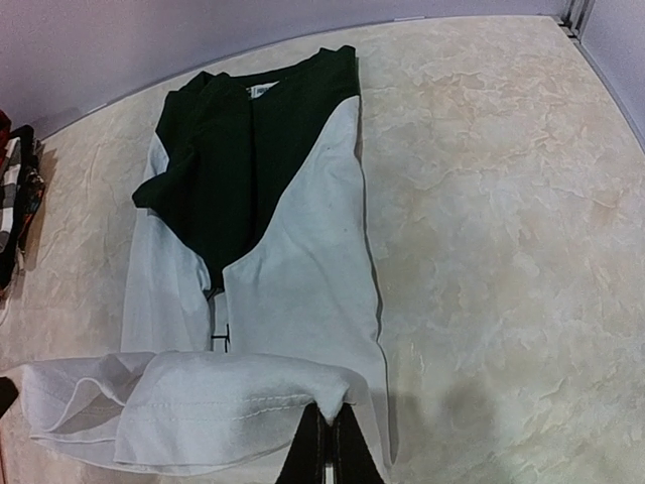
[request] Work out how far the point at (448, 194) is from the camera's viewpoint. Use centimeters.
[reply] About 28.4cm.
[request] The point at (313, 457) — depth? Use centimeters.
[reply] About 6.5cm from the camera.
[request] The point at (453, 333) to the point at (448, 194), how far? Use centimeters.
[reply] Around 11.8cm, point to point.
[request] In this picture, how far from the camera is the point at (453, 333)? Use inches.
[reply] It's about 9.5in away.
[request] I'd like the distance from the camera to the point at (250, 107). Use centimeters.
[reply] About 34.8cm from the camera.
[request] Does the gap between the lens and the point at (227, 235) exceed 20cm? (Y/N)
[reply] Y.
